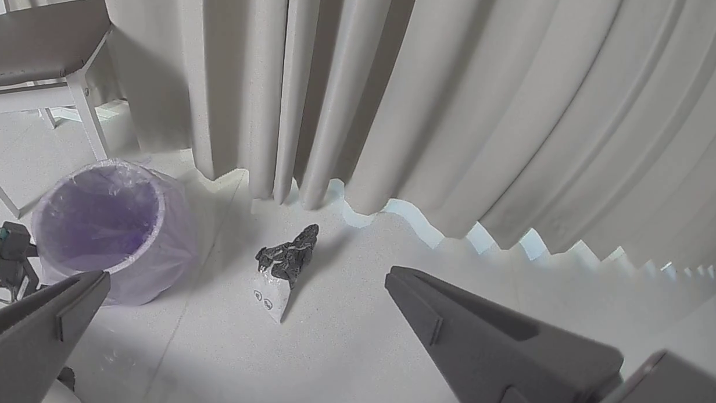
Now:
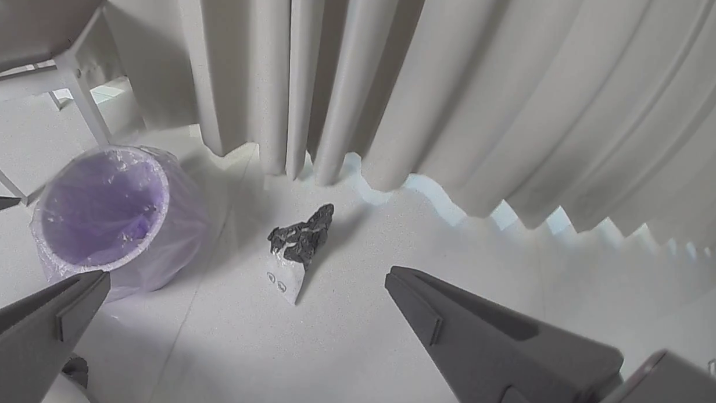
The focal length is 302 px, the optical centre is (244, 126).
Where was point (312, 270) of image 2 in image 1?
[298, 288]
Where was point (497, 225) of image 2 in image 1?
[474, 248]
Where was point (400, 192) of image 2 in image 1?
[381, 216]
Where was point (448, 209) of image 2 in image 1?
[427, 231]
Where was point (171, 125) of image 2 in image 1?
[165, 148]
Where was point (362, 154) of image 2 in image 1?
[345, 180]
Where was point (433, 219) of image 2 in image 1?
[413, 242]
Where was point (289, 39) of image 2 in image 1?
[281, 70]
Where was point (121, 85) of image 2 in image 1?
[117, 107]
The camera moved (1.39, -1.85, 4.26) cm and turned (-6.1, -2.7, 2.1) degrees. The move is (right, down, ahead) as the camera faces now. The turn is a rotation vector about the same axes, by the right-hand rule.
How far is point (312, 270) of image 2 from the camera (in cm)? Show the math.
Match in image 1: (298, 288)
Lens distortion: too large to triangulate
Depth by eye: about 58.4 cm
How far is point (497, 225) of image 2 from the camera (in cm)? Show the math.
Match in image 1: (474, 248)
Lens distortion: too large to triangulate
Depth by eye: about 59.5 cm
